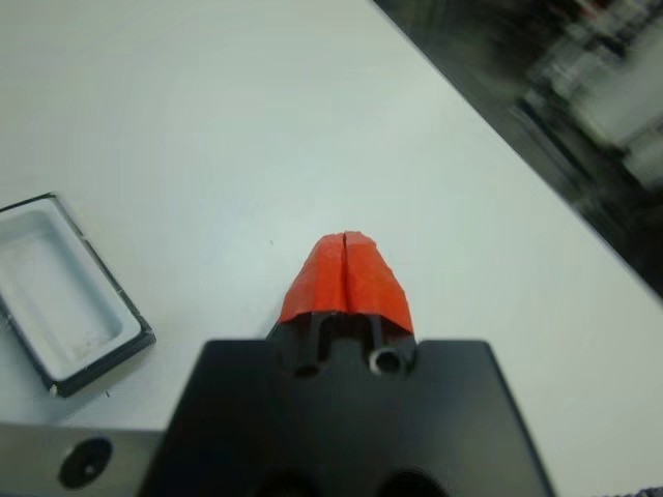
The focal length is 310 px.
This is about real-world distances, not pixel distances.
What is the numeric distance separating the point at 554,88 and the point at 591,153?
0.624 meters

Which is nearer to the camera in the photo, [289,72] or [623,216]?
[289,72]

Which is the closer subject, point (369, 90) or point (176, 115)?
point (176, 115)

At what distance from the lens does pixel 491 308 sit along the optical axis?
11.85 inches

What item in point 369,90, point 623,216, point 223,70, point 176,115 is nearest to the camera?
point 176,115

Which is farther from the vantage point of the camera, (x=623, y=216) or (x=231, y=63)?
(x=623, y=216)

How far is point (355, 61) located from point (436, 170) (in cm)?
19.7

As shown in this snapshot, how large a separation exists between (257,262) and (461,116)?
40.7 centimetres

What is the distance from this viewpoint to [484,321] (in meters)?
0.290

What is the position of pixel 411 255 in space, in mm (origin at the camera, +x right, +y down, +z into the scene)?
(67, -12, 295)

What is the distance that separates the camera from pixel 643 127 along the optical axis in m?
2.302

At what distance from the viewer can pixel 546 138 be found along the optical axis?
2.361 metres

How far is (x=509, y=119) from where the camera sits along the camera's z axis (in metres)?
2.281

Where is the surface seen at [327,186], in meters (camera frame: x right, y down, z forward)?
(-0.013, -0.078, 0.295)

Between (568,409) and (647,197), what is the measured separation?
9.743ft

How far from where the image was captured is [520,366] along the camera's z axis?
281 mm

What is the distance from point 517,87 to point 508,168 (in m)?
2.870

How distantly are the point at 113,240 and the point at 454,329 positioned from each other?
268 mm

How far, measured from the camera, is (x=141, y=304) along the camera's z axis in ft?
0.622

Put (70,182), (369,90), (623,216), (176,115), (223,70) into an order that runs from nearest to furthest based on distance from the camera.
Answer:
(70,182) < (176,115) < (223,70) < (369,90) < (623,216)

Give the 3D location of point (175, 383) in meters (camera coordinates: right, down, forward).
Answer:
(-0.096, 0.066, 0.178)

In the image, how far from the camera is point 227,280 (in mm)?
217

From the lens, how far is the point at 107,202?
21.1 centimetres
